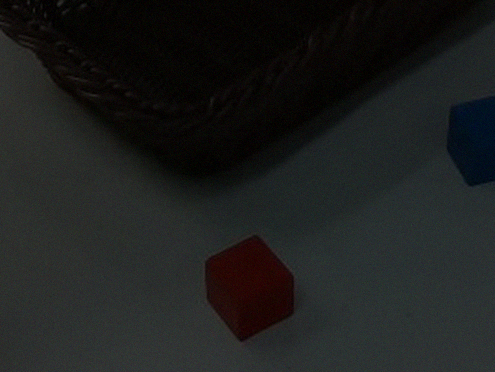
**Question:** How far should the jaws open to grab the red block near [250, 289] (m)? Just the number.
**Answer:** 0.038

